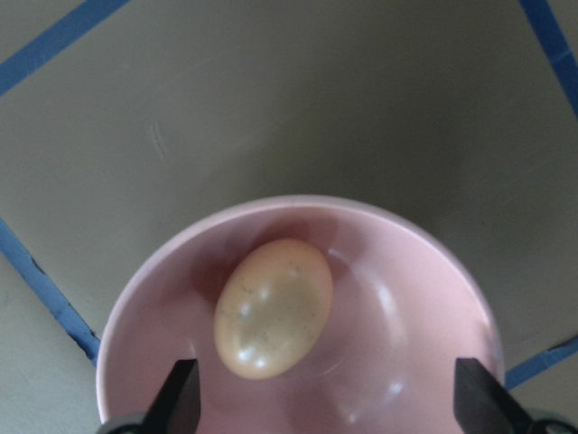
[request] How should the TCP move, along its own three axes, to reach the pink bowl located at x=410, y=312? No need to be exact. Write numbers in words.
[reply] Right by four centimetres, up by two centimetres and forward by one centimetre
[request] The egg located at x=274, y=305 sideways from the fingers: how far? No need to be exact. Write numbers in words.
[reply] Left by two centimetres
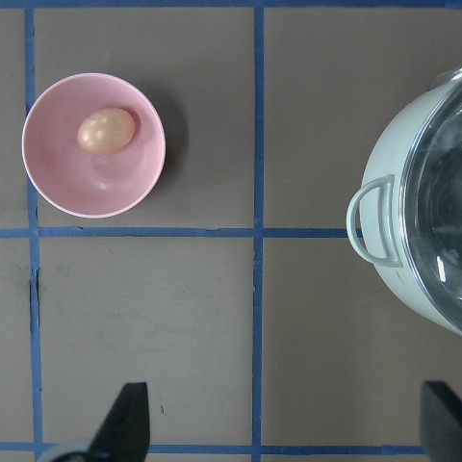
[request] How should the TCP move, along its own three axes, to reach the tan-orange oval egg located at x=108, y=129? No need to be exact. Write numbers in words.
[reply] Left by fifteen centimetres, up by thirteen centimetres and forward by twenty-nine centimetres
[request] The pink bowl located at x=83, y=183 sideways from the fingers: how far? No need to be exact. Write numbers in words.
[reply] Left by eighteen centimetres
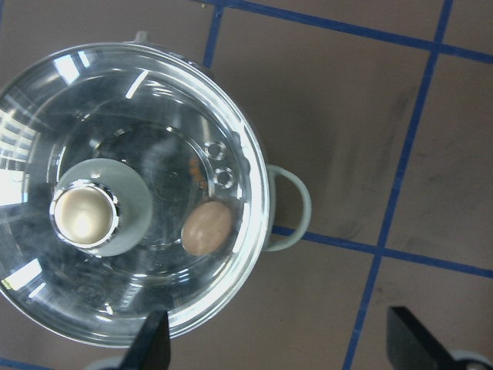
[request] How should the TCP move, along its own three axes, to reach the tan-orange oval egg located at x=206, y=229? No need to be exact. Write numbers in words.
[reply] Left by five centimetres, up by zero centimetres and forward by sixteen centimetres
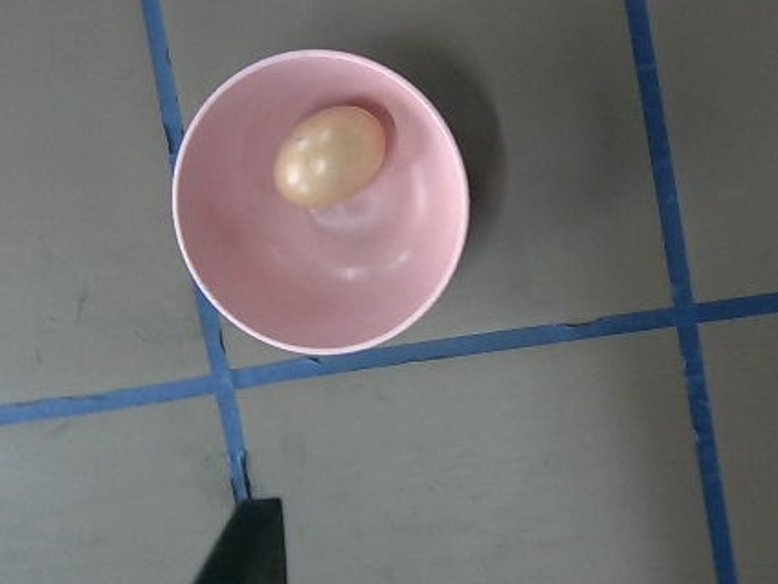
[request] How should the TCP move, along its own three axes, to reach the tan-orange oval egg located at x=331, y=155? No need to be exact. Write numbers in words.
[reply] Left by eight centimetres, up by six centimetres and forward by twenty-four centimetres
